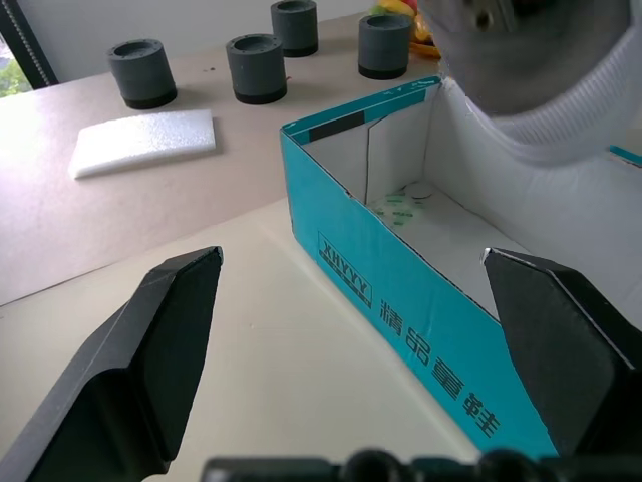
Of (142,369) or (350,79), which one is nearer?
(142,369)

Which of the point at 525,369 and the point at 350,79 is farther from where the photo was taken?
the point at 350,79

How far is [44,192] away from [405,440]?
371 mm

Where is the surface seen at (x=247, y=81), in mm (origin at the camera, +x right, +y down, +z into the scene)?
(-83, -182, 449)

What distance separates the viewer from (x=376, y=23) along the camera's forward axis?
0.496 metres

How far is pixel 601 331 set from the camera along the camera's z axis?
64 millimetres

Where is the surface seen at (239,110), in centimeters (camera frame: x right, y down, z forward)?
(-9.5, -15.3, 46.3)

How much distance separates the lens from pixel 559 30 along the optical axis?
12.4 cm

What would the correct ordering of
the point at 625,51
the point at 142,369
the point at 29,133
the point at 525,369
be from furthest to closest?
the point at 29,133 > the point at 625,51 > the point at 525,369 > the point at 142,369

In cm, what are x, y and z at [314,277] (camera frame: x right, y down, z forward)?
(-0.4, 2.4, 27.0)

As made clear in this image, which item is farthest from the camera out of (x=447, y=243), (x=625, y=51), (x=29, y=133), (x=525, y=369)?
(x=29, y=133)

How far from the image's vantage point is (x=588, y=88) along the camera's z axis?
0.419 ft

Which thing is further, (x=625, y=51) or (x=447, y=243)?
(x=447, y=243)

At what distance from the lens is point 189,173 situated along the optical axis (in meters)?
0.378

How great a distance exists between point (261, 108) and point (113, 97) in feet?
0.660

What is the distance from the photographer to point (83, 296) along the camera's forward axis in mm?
271

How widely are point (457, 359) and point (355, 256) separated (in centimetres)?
7.2

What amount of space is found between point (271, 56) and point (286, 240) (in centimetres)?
24.4

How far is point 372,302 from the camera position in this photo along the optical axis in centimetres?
21.7

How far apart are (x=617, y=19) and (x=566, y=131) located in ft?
0.115

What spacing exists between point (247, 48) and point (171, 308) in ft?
1.457

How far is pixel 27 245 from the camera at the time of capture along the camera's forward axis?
1.017ft

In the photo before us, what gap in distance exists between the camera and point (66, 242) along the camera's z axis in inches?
12.28
